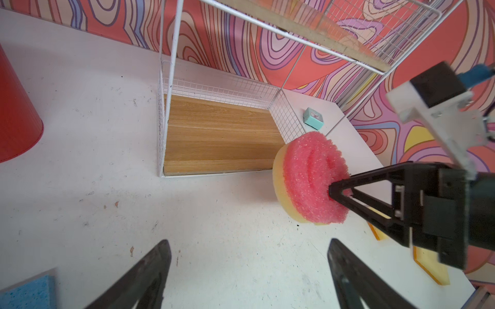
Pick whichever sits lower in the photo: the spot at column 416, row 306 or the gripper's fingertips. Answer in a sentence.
The spot at column 416, row 306 is lower in the photo.
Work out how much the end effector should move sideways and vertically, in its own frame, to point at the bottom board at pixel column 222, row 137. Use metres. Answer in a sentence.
The sideways and vertical offset from the gripper's axis to the bottom board at pixel column 222, row 137 is 0.053m to the left and 0.054m down.
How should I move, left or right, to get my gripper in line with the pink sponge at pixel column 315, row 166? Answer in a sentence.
The side of the gripper that the pink sponge at pixel column 315, row 166 is on is the right.
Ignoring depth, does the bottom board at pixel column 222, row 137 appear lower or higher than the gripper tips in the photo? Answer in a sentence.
In the photo, the bottom board at pixel column 222, row 137 appears higher than the gripper tips.
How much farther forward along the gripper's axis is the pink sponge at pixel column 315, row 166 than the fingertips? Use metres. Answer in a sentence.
Depth-wise, along the approach, the pink sponge at pixel column 315, row 166 lies in front of the fingers by 0.106m.
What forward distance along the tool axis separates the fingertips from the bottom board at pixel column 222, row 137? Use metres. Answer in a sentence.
Depth-wise, along the approach, the bottom board at pixel column 222, row 137 lies in front of the fingers by 0.286m.
